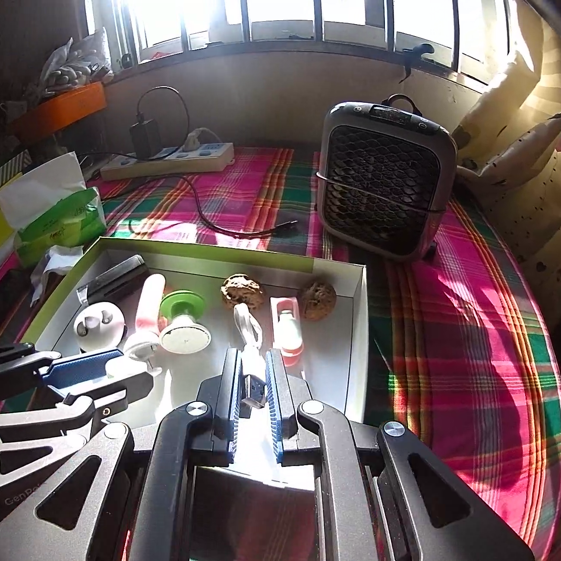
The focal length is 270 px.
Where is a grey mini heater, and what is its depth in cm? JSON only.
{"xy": [387, 162], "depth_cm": 16.6}
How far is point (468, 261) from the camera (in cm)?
22.1
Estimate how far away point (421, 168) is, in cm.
15.0
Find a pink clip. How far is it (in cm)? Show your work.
Pixel: (284, 308)
Edge pixels: (285, 297), (289, 366)
Apparent span = √((289 − 285)² + (366 − 297)²) = 69 px
Physical span ≈ 4.6 cm
Depth = focal length × physical span / apparent span = 270 × 4.6 / 69 = 18.0 cm
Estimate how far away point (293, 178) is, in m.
0.353
